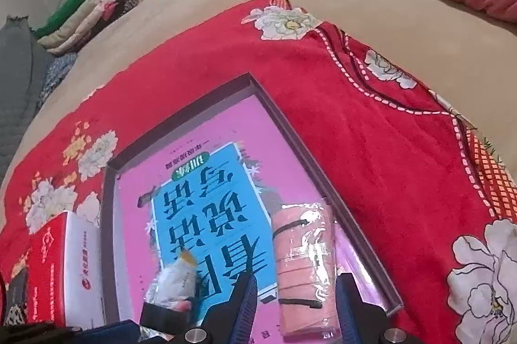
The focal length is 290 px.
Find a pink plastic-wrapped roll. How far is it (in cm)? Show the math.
Position in the image: (303, 229)
Edges: (276, 271), (335, 267)
Apparent size = sqrt((335 - 276)^2 + (271 - 267)^2) = 59 px
Physical size ≈ 4.1 cm
Depth = focal length * physical size / apparent size = 290 * 4.1 / 59 = 20.2 cm
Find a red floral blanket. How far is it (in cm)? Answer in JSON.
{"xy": [443, 214], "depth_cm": 19.6}
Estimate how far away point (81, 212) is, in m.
0.331
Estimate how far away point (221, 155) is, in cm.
29.5
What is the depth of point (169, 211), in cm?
27.8
